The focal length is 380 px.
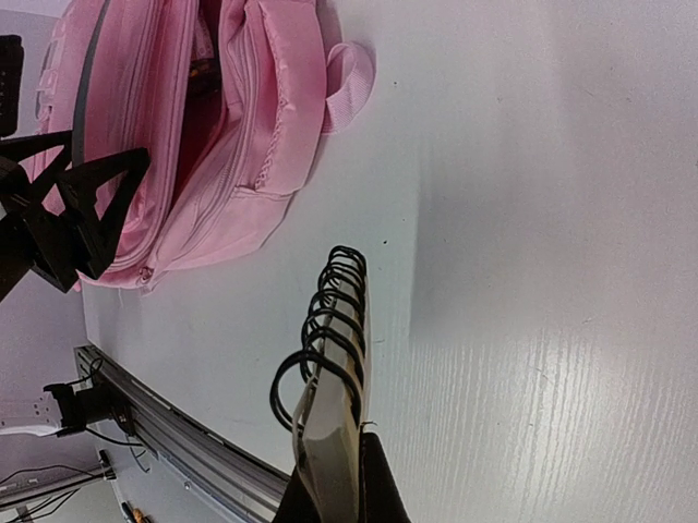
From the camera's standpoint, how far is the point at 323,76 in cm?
21.6

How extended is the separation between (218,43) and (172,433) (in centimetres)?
45.4

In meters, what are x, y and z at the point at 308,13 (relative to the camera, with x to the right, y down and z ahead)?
(-0.022, -0.166, 0.212)

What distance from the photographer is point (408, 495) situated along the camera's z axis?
229 mm

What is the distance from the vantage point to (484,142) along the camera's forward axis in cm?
18.5

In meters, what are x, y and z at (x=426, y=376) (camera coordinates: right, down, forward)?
(0.052, 0.069, 0.217)

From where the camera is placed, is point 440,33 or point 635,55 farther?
point 440,33

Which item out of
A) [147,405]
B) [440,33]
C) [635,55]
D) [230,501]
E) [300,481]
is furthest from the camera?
[147,405]

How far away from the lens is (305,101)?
21.1 cm

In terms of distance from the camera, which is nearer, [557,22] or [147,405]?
[557,22]

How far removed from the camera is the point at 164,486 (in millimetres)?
483

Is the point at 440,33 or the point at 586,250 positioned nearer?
the point at 586,250

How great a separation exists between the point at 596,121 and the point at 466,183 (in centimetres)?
7.9

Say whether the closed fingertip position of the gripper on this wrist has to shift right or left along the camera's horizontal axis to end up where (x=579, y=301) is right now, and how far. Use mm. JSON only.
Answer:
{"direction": "right", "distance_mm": 120}

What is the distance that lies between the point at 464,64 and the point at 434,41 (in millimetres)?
26

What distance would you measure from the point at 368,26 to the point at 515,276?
186 millimetres

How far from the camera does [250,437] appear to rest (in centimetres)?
33.3

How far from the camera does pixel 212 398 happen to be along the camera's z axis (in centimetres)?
36.8

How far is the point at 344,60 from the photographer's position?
0.215 metres

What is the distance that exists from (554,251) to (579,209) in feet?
0.081

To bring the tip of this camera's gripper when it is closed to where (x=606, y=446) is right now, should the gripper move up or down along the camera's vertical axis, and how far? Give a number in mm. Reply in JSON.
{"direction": "down", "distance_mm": 48}

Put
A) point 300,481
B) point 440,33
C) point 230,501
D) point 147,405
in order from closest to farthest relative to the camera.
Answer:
point 300,481 < point 440,33 < point 230,501 < point 147,405

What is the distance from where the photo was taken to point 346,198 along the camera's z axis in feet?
0.796

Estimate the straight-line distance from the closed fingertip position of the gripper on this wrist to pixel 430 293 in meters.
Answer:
0.135

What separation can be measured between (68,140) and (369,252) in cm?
24.1

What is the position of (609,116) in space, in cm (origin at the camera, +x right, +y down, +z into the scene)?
(13.3, -7.2, 14.3)

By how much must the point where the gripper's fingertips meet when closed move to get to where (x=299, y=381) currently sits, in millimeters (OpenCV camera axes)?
(-32, 41, 189)
